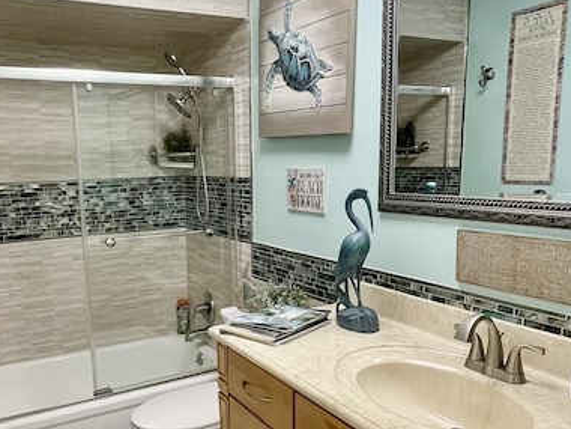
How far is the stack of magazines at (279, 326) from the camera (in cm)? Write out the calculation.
Edges: (220, 324), (324, 324)
Actual span ~ 33.5 cm
Apparent span = 324 - 220 = 104 px
Focal length ~ 520 px
Depth = focal length * actual span / apparent span = 520 * 33.5 / 104 = 167.5 cm
